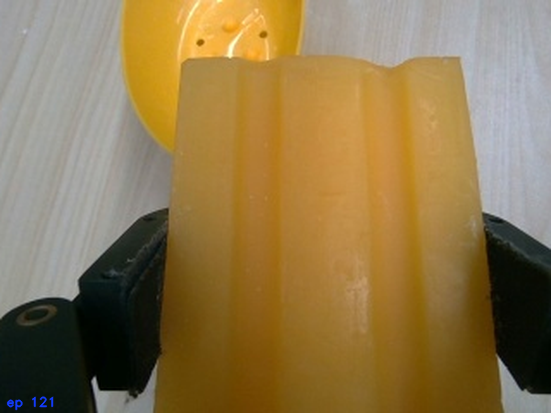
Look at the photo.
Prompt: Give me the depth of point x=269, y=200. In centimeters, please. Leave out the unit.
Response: 8.0

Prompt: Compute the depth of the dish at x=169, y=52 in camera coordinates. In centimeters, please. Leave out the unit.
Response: 19.6

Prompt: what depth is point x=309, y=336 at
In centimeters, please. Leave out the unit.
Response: 7.3

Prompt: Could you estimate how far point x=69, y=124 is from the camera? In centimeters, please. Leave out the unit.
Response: 21.4

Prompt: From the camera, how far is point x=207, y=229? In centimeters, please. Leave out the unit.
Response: 7.9

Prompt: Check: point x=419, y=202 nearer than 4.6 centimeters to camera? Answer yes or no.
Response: no

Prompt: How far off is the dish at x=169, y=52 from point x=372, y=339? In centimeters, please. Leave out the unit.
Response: 17.9

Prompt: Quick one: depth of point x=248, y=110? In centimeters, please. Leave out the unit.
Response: 8.4

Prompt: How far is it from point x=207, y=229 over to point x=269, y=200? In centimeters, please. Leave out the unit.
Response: 1.5

